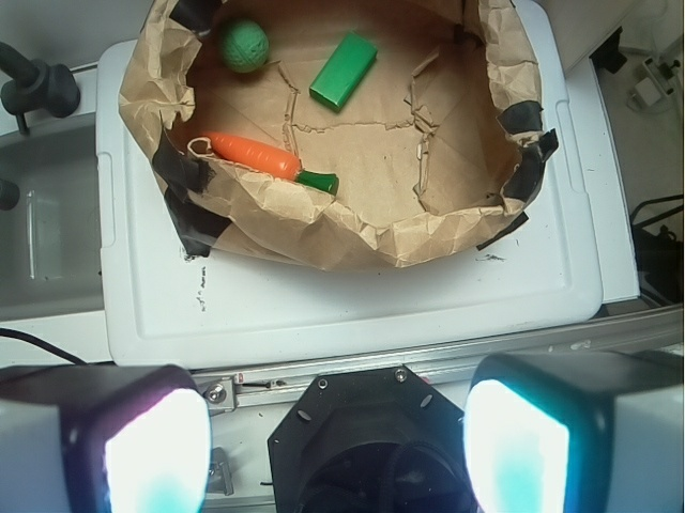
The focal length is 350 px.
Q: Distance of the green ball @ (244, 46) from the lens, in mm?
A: 283mm
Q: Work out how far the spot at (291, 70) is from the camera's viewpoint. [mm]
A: 308mm
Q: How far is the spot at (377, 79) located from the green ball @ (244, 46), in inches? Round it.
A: 5in
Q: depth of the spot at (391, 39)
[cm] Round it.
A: 30cm
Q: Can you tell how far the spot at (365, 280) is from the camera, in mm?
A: 307mm
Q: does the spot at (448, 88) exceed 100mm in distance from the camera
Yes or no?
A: Yes
